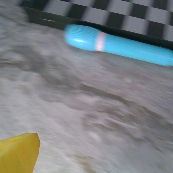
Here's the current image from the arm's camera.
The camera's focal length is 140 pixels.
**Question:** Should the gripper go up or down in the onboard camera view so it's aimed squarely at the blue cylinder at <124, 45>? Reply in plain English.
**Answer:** Up, in the camera frame.

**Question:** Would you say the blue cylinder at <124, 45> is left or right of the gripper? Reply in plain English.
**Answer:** Hmm, right.

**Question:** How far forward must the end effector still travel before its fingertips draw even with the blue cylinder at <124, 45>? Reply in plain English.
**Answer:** 199 mm along the approach axis.

